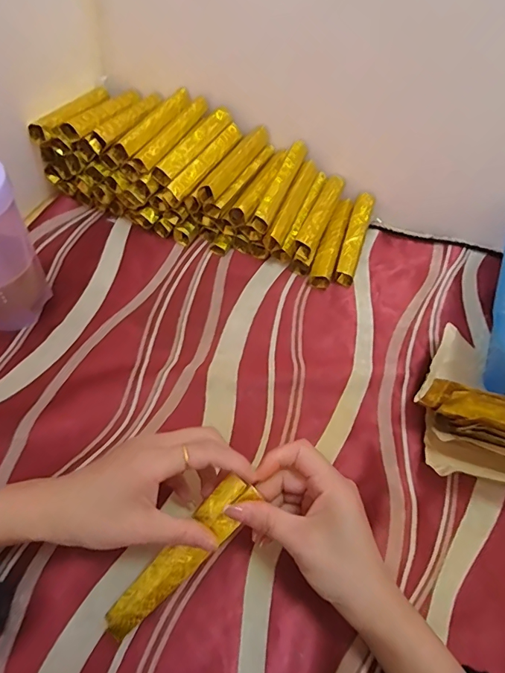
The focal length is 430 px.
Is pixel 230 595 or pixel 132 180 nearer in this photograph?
pixel 230 595

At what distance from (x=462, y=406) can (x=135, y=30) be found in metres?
0.558

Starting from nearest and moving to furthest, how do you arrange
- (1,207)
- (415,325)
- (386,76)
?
(1,207) < (415,325) < (386,76)

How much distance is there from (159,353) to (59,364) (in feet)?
0.312

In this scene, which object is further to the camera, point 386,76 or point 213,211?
point 386,76

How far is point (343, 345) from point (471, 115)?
436 millimetres

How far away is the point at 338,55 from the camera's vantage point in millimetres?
588

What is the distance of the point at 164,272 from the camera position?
0.488 meters

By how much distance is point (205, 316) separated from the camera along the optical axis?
452 millimetres

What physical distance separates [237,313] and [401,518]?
0.246m

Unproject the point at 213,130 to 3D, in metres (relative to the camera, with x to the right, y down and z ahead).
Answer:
(-0.045, -0.239, 0.498)

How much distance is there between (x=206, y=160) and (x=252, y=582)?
0.422 meters

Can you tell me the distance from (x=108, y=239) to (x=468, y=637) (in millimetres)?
504

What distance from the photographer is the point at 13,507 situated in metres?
0.272

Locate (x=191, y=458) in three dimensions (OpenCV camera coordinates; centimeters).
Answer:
(-3.8, 7.7, 26.9)

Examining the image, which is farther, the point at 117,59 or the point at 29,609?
the point at 117,59

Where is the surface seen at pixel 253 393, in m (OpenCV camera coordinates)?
(0.001, 0.054, 0.403)

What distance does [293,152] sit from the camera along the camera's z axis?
0.506 m

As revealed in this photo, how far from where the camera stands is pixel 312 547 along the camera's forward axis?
270 millimetres

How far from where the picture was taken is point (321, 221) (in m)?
0.486

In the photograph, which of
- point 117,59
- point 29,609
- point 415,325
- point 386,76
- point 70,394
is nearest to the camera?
point 29,609

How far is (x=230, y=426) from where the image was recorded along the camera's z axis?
38.3 centimetres

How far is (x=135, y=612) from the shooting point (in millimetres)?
280
